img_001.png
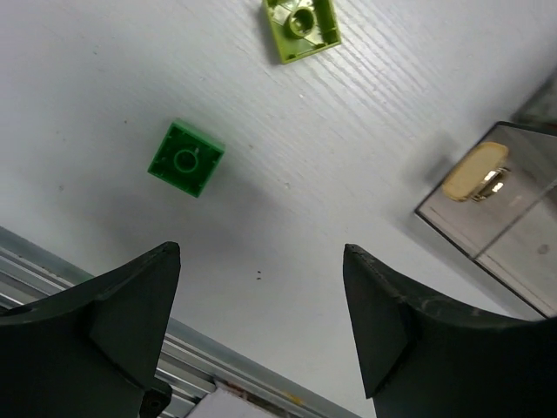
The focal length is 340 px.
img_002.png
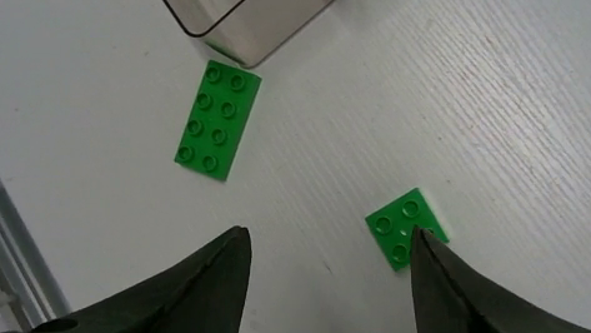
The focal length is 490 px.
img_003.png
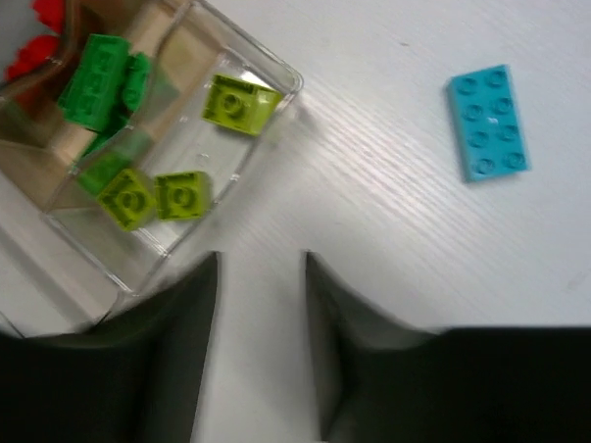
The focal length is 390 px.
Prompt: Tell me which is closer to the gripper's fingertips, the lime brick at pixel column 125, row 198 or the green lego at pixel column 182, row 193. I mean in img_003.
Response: The green lego

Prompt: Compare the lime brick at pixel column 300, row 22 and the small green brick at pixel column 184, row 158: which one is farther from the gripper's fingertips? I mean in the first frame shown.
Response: The lime brick

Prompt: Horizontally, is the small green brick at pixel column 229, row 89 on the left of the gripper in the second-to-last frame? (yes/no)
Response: Yes

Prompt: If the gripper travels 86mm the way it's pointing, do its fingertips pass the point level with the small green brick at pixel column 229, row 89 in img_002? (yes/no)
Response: No

